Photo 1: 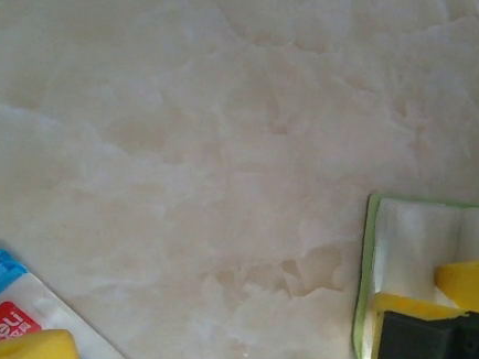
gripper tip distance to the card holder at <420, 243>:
0.204 m
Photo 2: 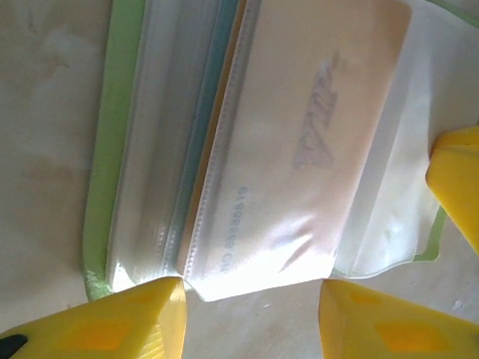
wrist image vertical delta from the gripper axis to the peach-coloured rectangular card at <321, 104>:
0.037 m up
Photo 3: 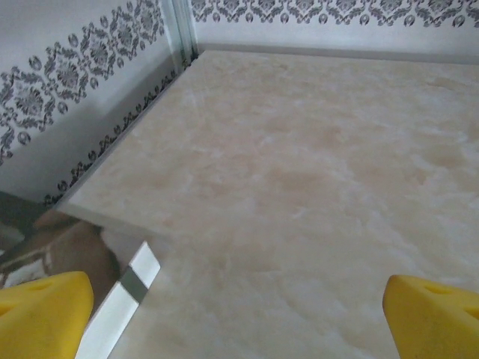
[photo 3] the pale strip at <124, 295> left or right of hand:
Left
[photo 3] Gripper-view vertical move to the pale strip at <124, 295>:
Down
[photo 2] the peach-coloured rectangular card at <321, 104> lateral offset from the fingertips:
0.019 m right
